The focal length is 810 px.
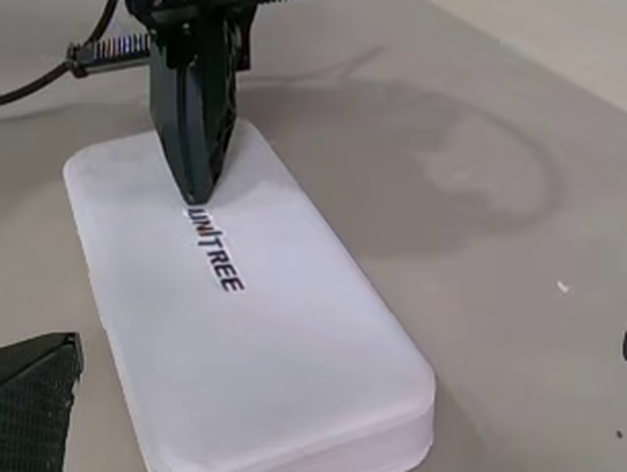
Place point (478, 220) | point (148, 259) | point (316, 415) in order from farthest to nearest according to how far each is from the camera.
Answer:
point (478, 220)
point (148, 259)
point (316, 415)

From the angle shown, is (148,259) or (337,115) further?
(337,115)

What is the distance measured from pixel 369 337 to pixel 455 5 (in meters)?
0.35

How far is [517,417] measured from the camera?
24.7cm

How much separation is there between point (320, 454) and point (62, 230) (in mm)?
160

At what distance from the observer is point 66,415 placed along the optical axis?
0.317 feet

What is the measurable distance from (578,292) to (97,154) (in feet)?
0.64

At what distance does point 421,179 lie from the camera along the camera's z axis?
36.3cm

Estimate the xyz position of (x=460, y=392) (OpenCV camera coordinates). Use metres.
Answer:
(0.047, 0.050, 0.258)

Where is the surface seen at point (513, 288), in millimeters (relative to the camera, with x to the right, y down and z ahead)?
(74, 20, 301)

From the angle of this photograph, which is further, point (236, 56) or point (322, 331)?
point (236, 56)

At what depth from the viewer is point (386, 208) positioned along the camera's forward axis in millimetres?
346

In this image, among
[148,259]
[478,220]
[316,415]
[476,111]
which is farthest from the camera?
[476,111]

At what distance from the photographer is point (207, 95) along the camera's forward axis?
307mm

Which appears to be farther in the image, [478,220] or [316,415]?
[478,220]

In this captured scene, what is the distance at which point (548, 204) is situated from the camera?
1.128 feet

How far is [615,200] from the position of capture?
34.5 cm

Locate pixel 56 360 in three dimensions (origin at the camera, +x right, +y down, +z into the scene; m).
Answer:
(-0.030, 0.015, 0.093)

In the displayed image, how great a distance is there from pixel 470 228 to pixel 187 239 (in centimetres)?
11.9

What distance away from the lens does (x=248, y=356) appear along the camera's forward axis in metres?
0.23

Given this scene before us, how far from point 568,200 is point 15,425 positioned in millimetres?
303

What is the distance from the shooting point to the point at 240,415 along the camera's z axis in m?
0.21

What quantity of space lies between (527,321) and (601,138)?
0.462ft
